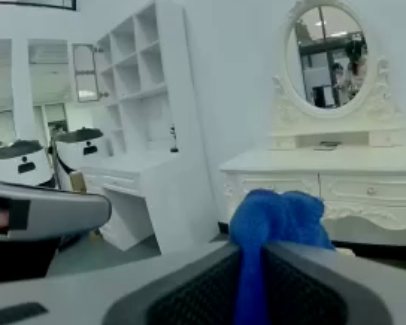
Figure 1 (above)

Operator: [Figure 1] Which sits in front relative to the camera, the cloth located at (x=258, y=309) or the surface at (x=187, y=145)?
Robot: cloth located at (x=258, y=309)
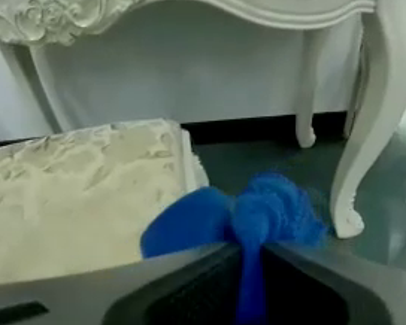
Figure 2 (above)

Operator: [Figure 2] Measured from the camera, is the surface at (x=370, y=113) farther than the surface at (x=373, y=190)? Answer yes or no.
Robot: no
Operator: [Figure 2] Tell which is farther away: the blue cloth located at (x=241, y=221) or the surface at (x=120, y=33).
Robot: surface at (x=120, y=33)
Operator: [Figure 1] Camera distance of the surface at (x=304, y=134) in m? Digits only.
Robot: 1.05
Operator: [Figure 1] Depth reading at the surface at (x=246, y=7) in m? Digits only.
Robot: 1.16
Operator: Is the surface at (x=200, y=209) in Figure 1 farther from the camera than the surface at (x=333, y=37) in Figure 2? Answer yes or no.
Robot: yes
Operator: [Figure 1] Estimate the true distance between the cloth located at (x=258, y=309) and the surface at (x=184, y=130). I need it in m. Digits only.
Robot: 1.52
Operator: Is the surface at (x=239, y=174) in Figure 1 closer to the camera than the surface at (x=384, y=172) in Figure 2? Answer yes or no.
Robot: no
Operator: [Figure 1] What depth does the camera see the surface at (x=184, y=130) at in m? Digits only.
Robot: 1.59
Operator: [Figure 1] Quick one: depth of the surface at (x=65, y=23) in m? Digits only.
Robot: 2.72
